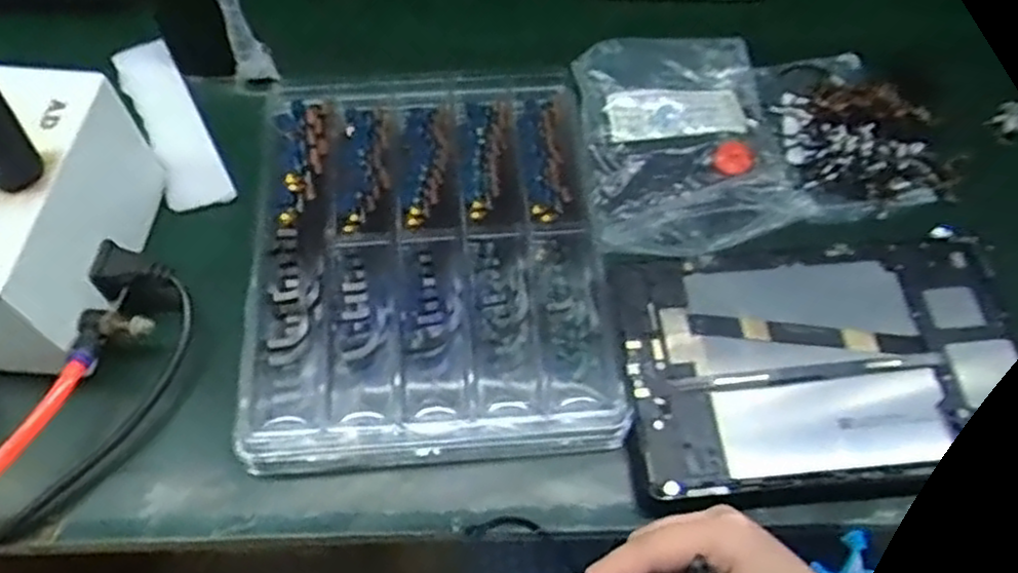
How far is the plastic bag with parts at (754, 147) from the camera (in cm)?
55.1
